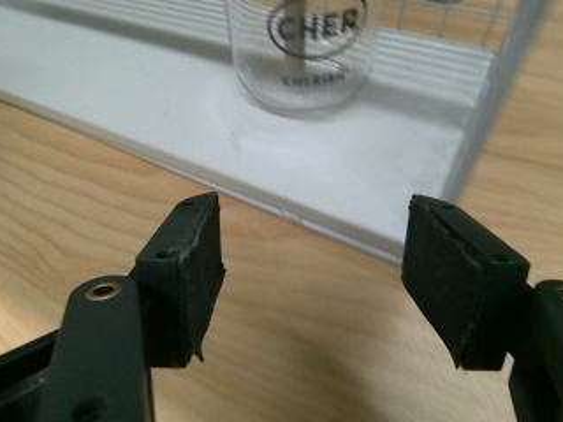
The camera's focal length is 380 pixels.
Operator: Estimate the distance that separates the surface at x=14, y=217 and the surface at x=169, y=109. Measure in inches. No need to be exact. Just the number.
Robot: 4
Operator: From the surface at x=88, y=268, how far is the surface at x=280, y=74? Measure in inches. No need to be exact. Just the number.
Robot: 5
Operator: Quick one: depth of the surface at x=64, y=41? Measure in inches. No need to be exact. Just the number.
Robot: 10
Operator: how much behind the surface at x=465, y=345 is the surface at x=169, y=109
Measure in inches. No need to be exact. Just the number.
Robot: 5
